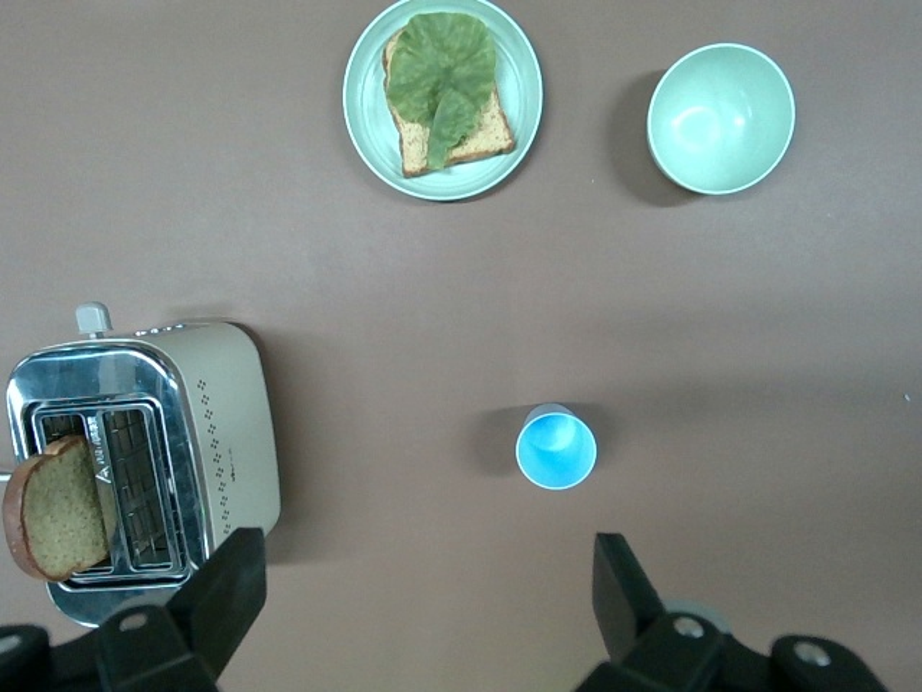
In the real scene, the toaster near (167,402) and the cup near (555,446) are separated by 38 cm, point to point.
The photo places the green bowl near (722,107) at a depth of 55 cm.
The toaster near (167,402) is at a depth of 45 cm.
